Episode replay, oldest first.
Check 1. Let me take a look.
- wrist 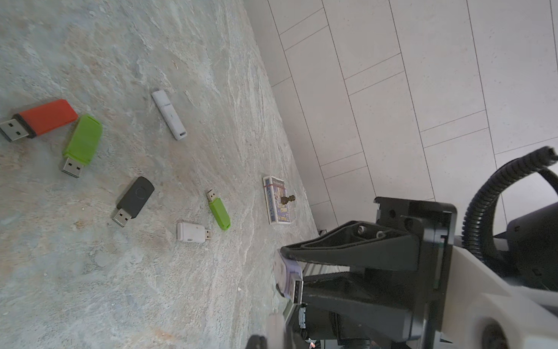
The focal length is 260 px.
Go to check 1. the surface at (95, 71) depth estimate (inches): 9.9
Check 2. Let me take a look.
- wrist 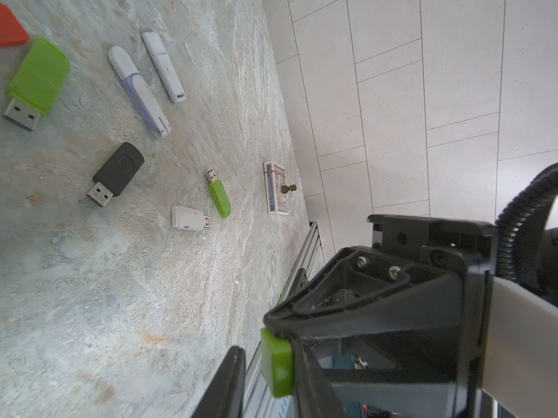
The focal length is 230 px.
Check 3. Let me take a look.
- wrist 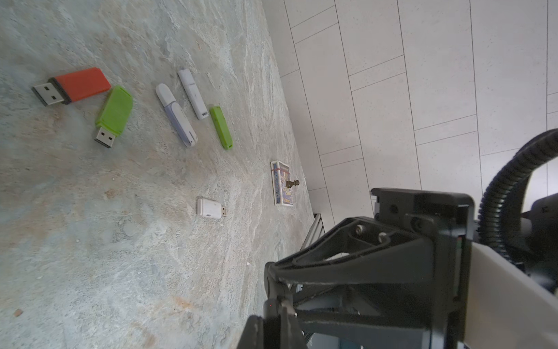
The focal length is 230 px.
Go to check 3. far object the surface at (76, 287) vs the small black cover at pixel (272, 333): surface at (76, 287)
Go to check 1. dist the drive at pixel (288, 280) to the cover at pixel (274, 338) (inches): 2.6
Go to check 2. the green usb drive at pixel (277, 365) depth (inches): 3.2
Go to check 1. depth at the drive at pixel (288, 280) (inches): 5.8
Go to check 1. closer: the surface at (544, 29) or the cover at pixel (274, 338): cover at pixel (274, 338)
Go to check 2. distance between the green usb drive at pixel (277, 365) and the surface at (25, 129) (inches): 6.7
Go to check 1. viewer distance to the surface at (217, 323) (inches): 11.4
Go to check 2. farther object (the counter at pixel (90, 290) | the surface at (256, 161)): surface at (256, 161)
